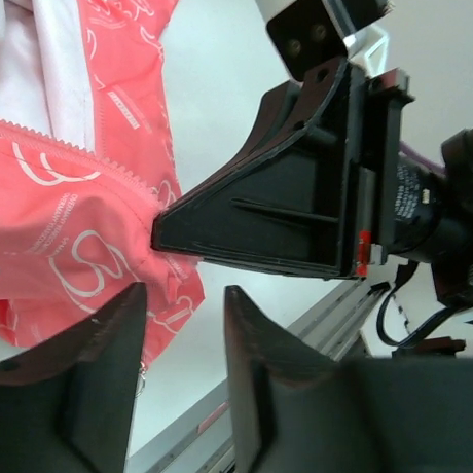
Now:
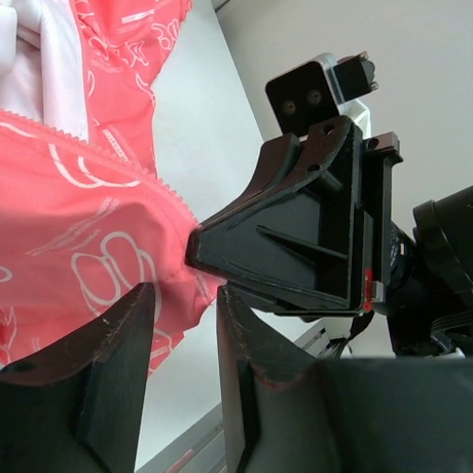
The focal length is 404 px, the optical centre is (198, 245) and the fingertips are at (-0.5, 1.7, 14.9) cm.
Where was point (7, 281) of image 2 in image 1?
out of view
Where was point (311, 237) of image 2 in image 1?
[301, 201]
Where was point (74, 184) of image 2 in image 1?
[37, 182]
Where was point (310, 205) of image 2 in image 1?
[301, 165]
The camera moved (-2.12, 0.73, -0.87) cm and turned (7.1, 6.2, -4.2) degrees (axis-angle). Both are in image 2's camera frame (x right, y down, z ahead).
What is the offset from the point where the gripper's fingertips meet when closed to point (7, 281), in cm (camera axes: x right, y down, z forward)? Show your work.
Same point in image 1: out of view, so can't triangulate
Estimated depth: about 15.4 cm
Right of the camera = (x - centre x) * depth / focal length = (7 - 198) * 15.4 / 404 = -7.3 cm
Down from the camera = (y - centre y) * depth / focal length = (281 - 245) * 15.4 / 404 = 1.4 cm
Offset = (right, down, depth) - fingertips = (-7.3, 1.4, 15.4) - (-0.5, 1.7, 14.9) = (-6.8, -0.3, 0.5) cm
Would closing now pinch that exact spot? no
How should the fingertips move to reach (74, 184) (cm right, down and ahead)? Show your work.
Same point in image 1: (37, 182)
Lens distortion: small
With the camera's turn undone = (37, 182) rotated by (-7.1, -6.2, 4.2) degrees = (-10, 217)
Shift in x = -10 - 74 = -84 px
Pixels from centre = -10 - 198 = -208 px
Depth = (focal length * move right - pixels from centre * move ahead) / shift = (404 * (-2.12) - (-208) * (-0.87)) / (-84) = (-856.48 - 180.96) / (-84) = -1037.44 / (-84) = 12.4 cm
Right of the camera = (x - centre x) * depth / focal length = (74 - 198) * 12.4 / 404 = -3.8 cm
Down from the camera = (y - centre y) * depth / focal length = (184 - 245) * 12.4 / 404 = -1.9 cm
Offset = (right, down, depth) - fingertips = (-3.8, -1.9, 12.4) - (-0.5, 1.7, 14.9) = (-3.3, -3.6, -2.5) cm
Would closing now pinch that exact spot? no
